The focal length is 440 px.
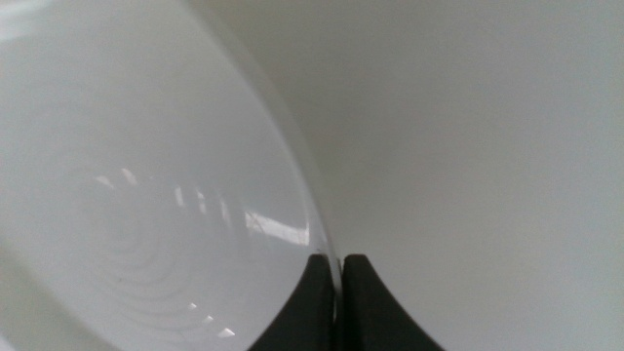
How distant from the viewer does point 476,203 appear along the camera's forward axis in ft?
0.653

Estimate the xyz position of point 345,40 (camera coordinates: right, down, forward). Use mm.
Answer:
(13, -54, 178)

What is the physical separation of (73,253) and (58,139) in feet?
0.128

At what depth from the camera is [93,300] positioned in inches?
6.02

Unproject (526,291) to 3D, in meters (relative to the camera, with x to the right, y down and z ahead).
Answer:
(0.103, 0.056, 0.212)

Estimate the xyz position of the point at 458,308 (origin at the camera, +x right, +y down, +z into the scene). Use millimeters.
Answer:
(72, 66, 217)

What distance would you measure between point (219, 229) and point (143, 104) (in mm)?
41

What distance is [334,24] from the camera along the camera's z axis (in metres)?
0.176

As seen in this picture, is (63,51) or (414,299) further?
(414,299)

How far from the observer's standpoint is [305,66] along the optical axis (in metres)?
0.182

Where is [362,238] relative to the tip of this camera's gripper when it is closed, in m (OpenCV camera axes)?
(0.017, -0.002, 0.089)

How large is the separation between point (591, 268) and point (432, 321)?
7.7cm

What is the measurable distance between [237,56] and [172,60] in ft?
0.229

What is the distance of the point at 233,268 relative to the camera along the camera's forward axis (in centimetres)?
13.1

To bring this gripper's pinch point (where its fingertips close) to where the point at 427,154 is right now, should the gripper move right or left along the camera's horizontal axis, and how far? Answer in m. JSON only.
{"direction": "right", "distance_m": 0.044}

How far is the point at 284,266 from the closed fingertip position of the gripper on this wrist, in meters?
0.018

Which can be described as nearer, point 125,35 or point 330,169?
point 125,35

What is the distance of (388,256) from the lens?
0.210m

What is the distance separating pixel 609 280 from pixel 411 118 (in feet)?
0.401

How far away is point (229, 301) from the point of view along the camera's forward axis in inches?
5.37

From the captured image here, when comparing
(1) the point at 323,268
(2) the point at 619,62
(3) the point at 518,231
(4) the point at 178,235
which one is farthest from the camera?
(3) the point at 518,231

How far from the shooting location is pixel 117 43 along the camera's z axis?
0.381 ft

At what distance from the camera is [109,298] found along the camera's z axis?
150mm

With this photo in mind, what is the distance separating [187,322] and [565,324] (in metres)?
0.181

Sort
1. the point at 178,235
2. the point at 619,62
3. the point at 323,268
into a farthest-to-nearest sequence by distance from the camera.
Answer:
the point at 619,62 > the point at 178,235 > the point at 323,268

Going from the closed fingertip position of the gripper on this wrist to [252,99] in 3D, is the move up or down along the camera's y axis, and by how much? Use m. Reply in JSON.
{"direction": "up", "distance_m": 0.051}

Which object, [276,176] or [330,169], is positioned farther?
[330,169]
